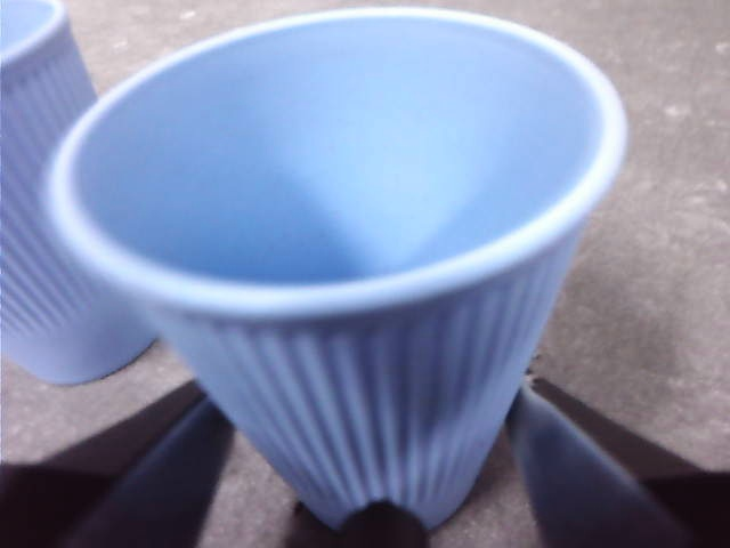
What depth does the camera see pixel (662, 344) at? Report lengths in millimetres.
166 millimetres

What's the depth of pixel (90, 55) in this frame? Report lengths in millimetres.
431 millimetres

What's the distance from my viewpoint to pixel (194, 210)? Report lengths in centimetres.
11 centimetres

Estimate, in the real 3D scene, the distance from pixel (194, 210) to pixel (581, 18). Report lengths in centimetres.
34 centimetres

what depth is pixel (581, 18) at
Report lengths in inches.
14 inches

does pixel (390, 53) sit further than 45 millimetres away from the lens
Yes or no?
yes

